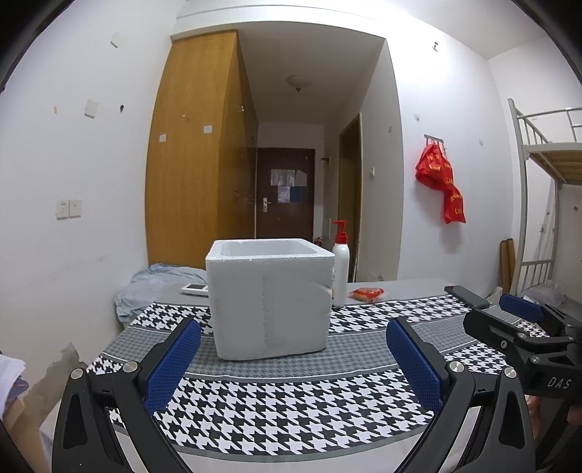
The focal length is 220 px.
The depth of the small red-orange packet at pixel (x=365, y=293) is 53.6 centimetres.
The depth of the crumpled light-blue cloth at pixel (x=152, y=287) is 114.9 centimetres.
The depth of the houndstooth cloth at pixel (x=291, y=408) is 22.1 centimetres.
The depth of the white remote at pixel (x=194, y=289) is 54.5 centimetres.
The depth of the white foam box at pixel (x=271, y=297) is 29.5 centimetres.
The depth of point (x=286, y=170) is 380.9 centimetres.
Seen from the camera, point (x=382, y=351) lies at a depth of 32.6 centimetres.
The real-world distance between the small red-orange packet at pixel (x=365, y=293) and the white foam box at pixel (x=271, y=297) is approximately 32.4 centimetres.
